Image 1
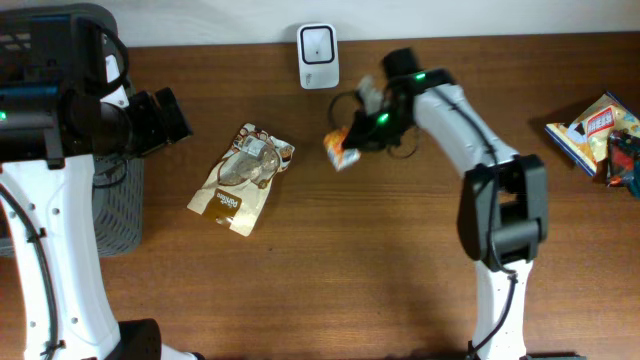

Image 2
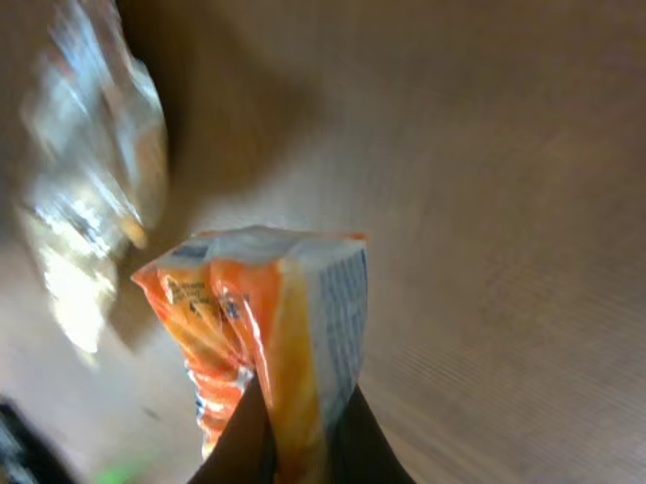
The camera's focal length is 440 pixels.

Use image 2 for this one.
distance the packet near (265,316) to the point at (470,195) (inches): 3.8
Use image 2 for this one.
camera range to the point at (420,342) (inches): 6.5
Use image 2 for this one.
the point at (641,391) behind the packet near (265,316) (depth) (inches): 2.3
